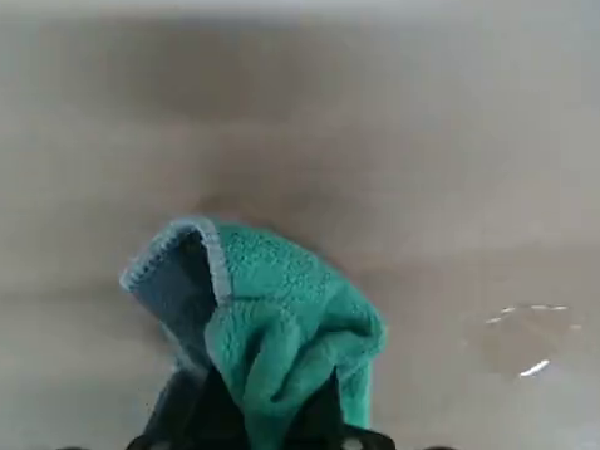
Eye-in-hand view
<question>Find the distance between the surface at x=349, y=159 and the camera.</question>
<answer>18 centimeters or so.</answer>
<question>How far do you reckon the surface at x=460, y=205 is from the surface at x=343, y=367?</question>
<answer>9 centimeters or so.</answer>
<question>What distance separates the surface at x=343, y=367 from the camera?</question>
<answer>14 centimeters from the camera.</answer>
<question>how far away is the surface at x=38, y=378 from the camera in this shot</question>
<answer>Somewhere near 21 centimeters.</answer>
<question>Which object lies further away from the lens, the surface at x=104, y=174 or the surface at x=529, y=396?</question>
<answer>The surface at x=529, y=396 is further away.</answer>
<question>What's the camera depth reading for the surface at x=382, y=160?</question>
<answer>Somewhere near 18 centimeters.</answer>
